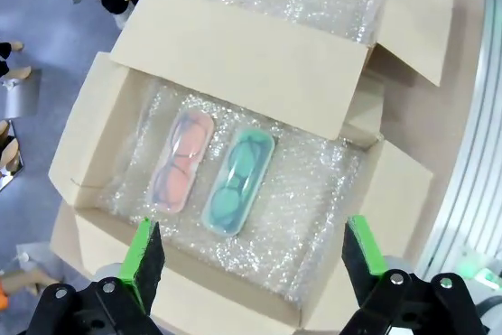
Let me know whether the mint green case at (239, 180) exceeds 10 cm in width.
no

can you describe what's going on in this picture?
an open cardboard box lined with bubble wrap holds two slim cases, one pink and one mint green, lying side by side. black gripper fingers with bright green parts reach in from the bottom of the view. there's a bluish-grey floor on the left and a ridged, light-coloured surface on the right.

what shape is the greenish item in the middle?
a long rounded rectangle

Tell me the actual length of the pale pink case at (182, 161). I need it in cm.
16.9 cm

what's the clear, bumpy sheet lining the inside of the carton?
it's bubble wrap.

